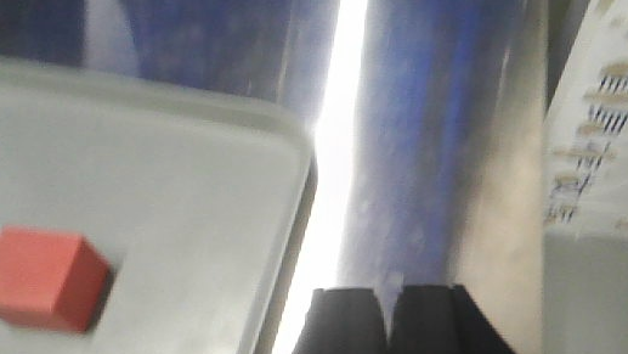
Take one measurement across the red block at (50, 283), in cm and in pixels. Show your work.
Actual size ~ 4.1 cm
Edges: (45, 327), (56, 231)
Apparent size = sqrt((56 - 45)**2 + (327 - 231)**2) = 97 px
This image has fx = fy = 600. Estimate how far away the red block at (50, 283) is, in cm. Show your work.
Distance = focal length * actual size / apparent size = 600 * 4.1 / 97 = 25.4 cm
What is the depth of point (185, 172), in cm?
31.9
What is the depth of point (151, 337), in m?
0.278
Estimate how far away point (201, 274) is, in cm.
29.3
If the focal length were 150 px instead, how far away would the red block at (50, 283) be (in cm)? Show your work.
Distance = focal length * actual size / apparent size = 150 * 4.1 / 97 = 6.3 cm
